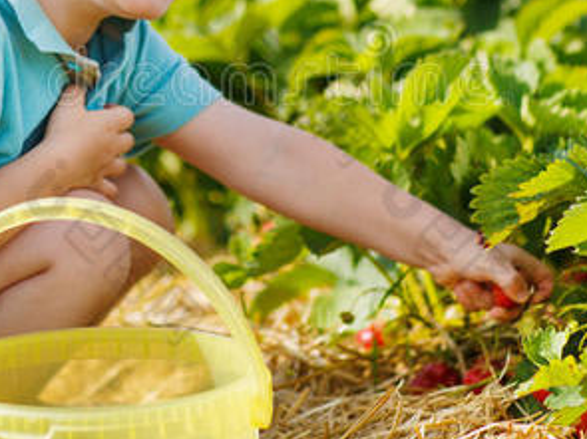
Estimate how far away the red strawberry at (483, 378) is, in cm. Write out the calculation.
Edges: (466, 387), (497, 360)
Real size ≈ 2.6 cm
Size in the image = √((497 - 466)² + (387 - 360)²) = 41 px
Focal length ≈ 2250 px
Distance = focal length × real size / size in the image = 2250 × 2.6 / 41 = 142.7 cm
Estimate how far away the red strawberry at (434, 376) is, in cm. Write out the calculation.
Edges: (408, 385), (460, 374)
Real size ≈ 3.3 cm
Size in the image = √((460 - 408)² + (385 - 374)²) = 53 px
Distance = focal length × real size / size in the image = 2250 × 3.3 / 53 = 140.1 cm
